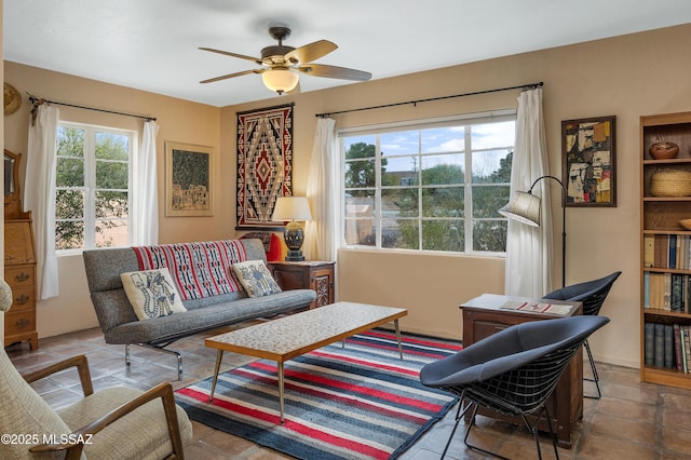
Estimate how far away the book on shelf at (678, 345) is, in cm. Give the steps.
Opposite edges: (676, 324), (680, 371)
True size ≈ 32.5 cm
Size in the image = √((680 - 676)² + (371 - 324)²) = 47 px
Focal length ≈ 480 px
Depth = focal length × true size / size in the image = 480 × 32.5 / 47 = 331.9 cm
